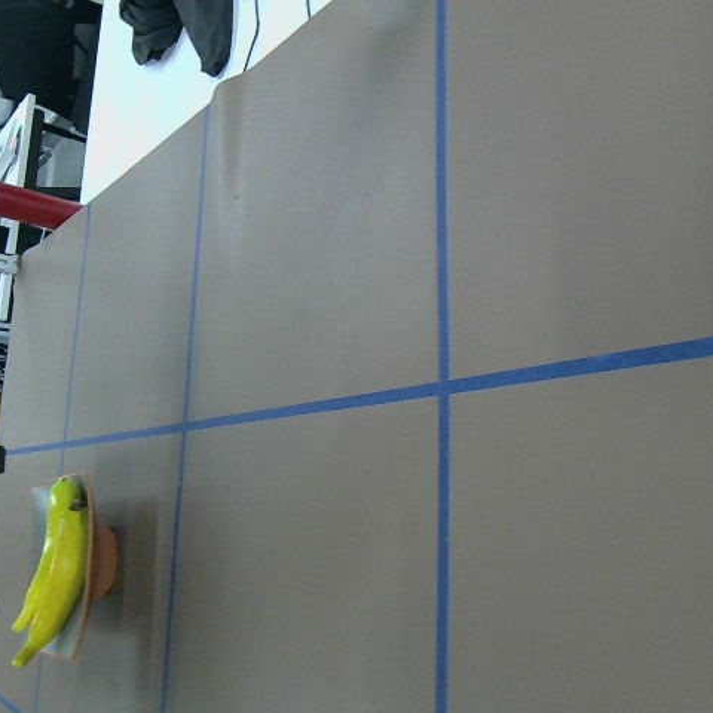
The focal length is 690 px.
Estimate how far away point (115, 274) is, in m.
1.03
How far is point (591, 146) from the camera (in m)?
0.44
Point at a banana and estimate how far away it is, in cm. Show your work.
Position in the image: (58, 593)
Edges: (42, 647), (79, 485)
Span in the image = sqrt((79 - 42)^2 + (647 - 485)^2) = 166 px
Actual span: about 17.5 cm
Depth = focal length * actual span / span in the image = 690 * 17.5 / 166 = 72.7 cm
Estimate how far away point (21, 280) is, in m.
1.25
